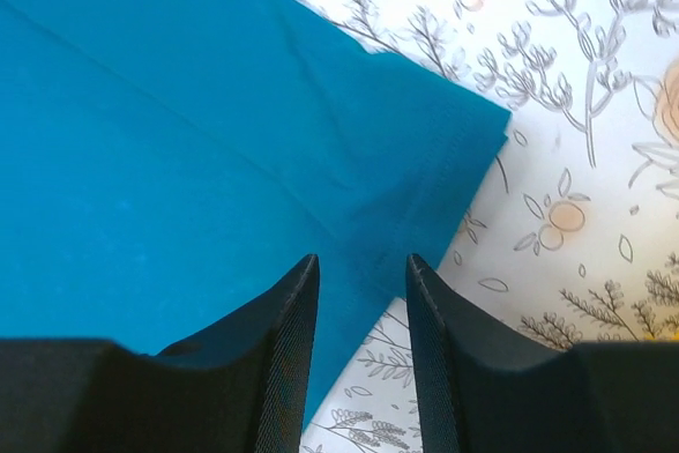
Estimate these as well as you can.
Query: What side-to-side motion aligns the claw with the fabric located at (x=199, y=136) in cm? Leave out the unit. Positive means right.
Result: -7.6
Query: What forward advance puts the fingertips level with the fabric located at (x=199, y=136) in cm? Leave out the unit.
Result: 7.9
